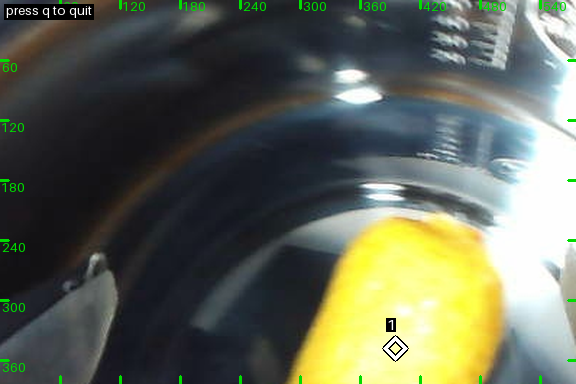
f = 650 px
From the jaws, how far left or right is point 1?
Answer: 0.3 in to the right.
